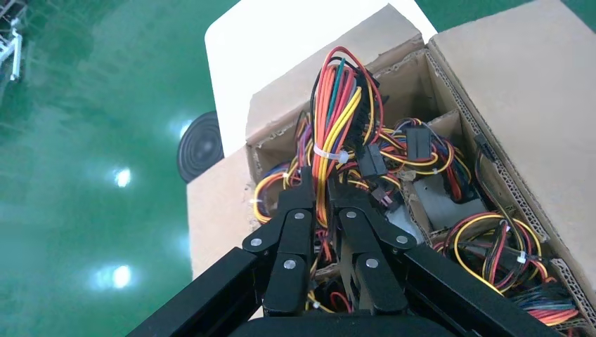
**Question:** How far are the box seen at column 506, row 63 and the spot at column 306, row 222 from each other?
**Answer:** 0.285 m

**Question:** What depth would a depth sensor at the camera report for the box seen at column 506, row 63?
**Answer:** 0.288 m

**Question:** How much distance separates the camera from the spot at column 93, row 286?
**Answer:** 1.970 m

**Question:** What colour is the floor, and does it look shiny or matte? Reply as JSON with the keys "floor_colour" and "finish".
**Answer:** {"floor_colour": "green", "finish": "shiny"}

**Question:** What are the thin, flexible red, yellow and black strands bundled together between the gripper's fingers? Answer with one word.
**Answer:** Wires

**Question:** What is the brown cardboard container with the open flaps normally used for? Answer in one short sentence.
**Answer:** It is used for packing, storing and shipping goods.

